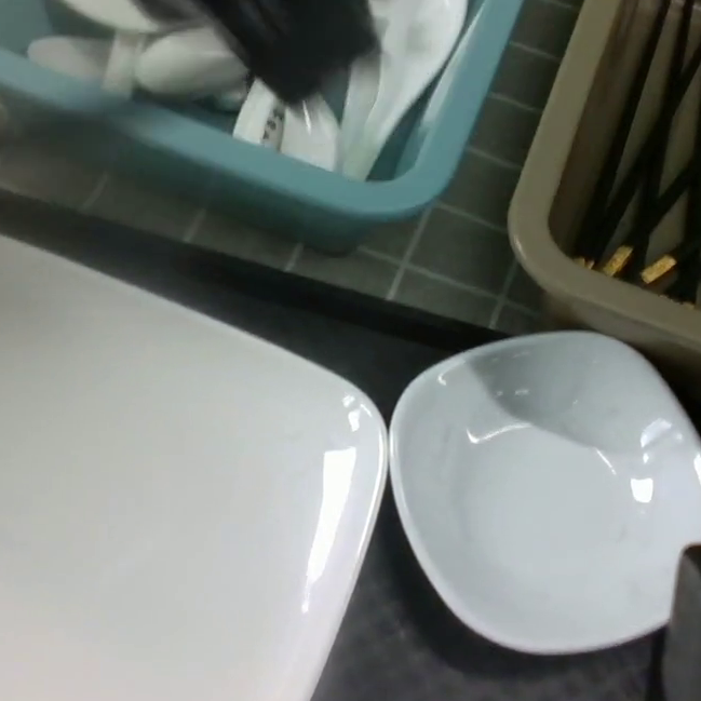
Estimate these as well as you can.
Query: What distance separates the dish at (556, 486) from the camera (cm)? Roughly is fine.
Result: 41 centimetres
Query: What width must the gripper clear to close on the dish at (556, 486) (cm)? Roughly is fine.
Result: 12 centimetres
